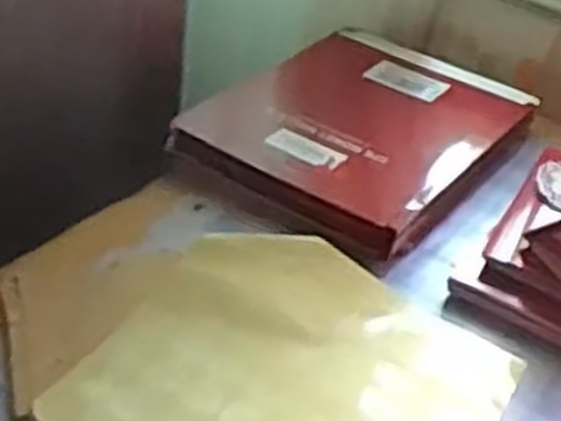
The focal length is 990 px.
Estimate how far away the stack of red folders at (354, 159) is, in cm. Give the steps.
Edges: (171, 143), (538, 99)
Real span ≈ 30.1 cm
Apparent span = √((538 − 171)² + (143 − 99)²) = 370 px
Distance = focal length × real span ÷ apparent span = 990 × 30.1 ÷ 370 = 80.5 cm
